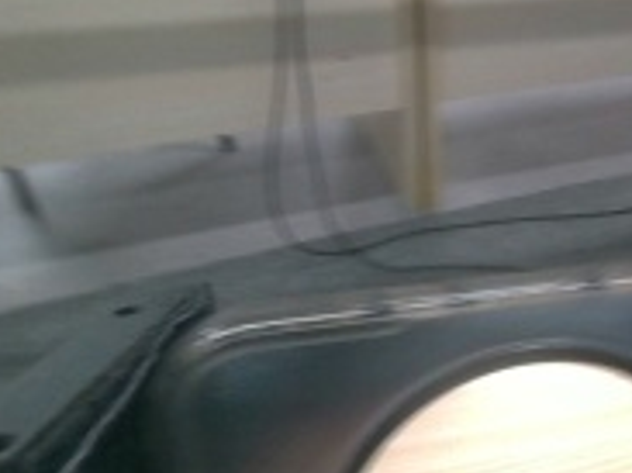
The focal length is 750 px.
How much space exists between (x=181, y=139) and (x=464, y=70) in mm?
516

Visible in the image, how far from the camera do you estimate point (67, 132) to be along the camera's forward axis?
1280mm

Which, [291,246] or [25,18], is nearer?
[25,18]

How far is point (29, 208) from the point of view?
1.706 metres

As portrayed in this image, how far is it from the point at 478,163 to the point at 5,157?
939 millimetres

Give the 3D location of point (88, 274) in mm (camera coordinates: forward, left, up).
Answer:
(1515, 411, -73)

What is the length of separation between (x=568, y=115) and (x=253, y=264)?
0.915 metres

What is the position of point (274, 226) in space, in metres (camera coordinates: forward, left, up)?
(1.584, 0.076, 0.020)

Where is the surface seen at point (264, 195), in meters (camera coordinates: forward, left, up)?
(1.676, 0.102, 0.088)

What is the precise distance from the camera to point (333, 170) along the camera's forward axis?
5.628 feet

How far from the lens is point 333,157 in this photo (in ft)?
5.753

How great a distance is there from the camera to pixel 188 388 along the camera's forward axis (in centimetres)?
7.8

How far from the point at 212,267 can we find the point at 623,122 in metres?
1.075

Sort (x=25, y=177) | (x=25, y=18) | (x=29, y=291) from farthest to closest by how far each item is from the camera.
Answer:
(x=25, y=177) > (x=29, y=291) > (x=25, y=18)

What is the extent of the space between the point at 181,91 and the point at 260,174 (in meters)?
0.477

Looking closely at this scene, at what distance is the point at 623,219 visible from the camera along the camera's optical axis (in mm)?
1498

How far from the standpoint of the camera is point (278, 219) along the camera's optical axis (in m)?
1.597

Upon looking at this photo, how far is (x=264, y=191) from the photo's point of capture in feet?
5.525

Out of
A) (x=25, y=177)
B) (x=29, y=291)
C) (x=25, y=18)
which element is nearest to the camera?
(x=25, y=18)

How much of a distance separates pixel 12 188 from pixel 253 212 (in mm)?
533

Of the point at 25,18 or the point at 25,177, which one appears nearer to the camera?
the point at 25,18

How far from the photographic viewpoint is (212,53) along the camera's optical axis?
1.248 meters
